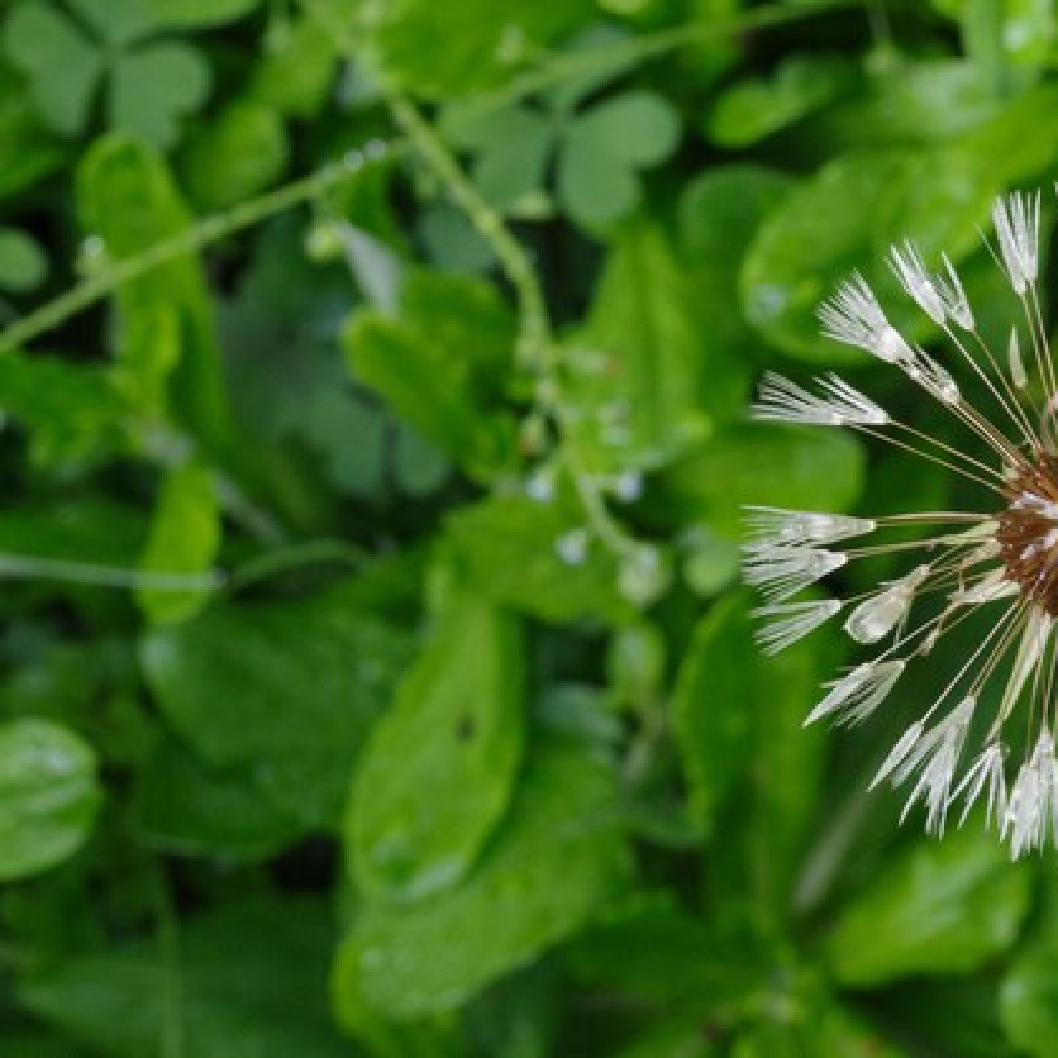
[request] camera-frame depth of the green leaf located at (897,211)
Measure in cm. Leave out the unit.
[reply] 25.3
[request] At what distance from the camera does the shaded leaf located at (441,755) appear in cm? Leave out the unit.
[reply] 26.5
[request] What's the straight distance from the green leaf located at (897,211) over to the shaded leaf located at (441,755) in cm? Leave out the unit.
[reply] 6.4
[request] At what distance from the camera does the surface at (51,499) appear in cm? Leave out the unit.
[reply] 29.3
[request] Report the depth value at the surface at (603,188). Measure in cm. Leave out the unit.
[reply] 26.3
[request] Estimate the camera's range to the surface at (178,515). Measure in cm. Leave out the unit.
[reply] 27.4
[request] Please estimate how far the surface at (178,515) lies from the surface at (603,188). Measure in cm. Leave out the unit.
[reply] 5.1
